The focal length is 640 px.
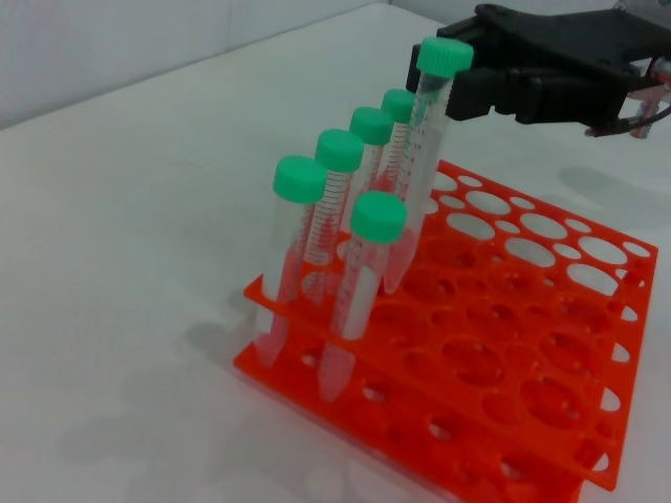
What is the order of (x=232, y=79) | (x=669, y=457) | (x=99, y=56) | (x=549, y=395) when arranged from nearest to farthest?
(x=549, y=395) < (x=669, y=457) < (x=99, y=56) < (x=232, y=79)

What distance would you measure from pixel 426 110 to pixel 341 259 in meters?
0.086

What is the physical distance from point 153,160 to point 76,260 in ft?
0.397

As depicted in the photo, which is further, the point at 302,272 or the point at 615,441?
the point at 302,272

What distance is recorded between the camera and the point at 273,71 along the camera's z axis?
62.9 cm

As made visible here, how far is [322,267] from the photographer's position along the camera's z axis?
0.309 metres

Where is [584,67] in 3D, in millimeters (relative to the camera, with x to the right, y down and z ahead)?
(108, -79, 273)

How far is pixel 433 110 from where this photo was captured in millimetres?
276

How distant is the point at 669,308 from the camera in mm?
440

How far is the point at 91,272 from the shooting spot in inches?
13.69

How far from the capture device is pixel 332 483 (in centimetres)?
27.6

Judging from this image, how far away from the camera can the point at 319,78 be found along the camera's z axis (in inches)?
25.27

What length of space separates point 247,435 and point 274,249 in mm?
86

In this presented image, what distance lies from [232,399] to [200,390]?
0.015 meters

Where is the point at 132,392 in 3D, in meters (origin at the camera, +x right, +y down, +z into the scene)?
(-0.089, 0.063, 0.292)

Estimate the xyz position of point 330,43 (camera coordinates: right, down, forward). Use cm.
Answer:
(0.3, -24.1, 73.3)

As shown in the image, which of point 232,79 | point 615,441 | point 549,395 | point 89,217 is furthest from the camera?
point 232,79

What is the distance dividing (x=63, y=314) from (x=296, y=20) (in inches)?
20.47

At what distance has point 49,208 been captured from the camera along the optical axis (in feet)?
1.263

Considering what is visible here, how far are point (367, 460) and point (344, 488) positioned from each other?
1.9cm

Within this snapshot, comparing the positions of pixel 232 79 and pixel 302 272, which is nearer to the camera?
pixel 302 272

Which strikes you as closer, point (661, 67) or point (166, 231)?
point (661, 67)

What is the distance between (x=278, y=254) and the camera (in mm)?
269
